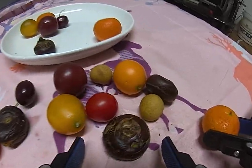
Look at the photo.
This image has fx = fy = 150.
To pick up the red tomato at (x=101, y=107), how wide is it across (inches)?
1.2 in.
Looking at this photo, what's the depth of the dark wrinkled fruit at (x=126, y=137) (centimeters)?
12.0 cm.
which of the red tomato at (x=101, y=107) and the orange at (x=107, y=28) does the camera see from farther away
The orange.
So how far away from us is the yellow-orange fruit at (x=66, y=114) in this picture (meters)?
0.118 m.
